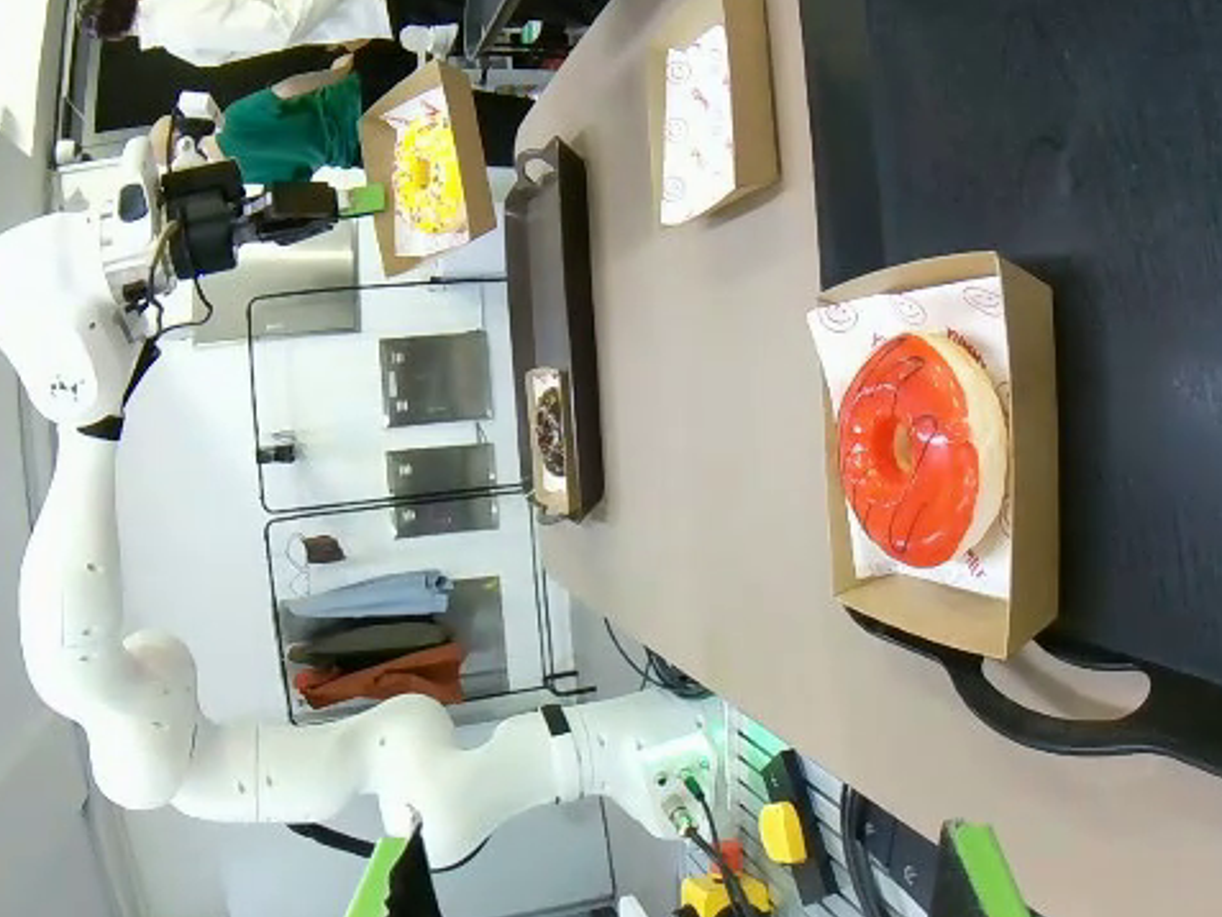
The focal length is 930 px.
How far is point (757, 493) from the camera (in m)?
0.572
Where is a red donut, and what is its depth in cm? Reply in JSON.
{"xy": [923, 446], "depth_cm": 34.9}
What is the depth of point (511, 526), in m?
4.260
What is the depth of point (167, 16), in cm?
168.7
